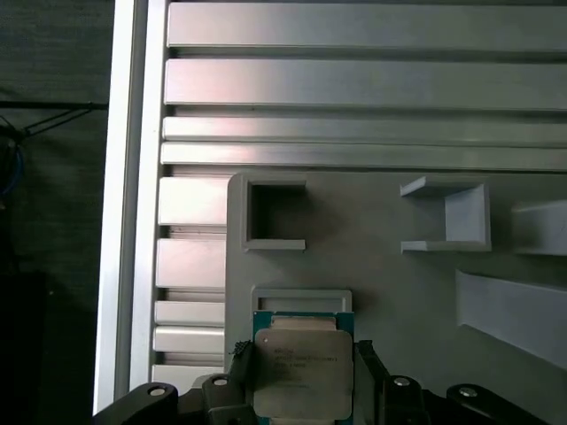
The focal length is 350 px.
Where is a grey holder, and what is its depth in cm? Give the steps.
Pixel: (463, 195)
Edges: (445, 176), (446, 250)
Size in the image = √((446 - 445)² + (250 - 176)²) = 74 px
Real size ≈ 3.8 cm
Depth = focal length · real size / size in the image = 350 · 3.8 / 74 = 18.0 cm
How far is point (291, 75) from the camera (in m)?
0.230
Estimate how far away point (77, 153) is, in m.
1.099
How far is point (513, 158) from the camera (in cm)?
22.3
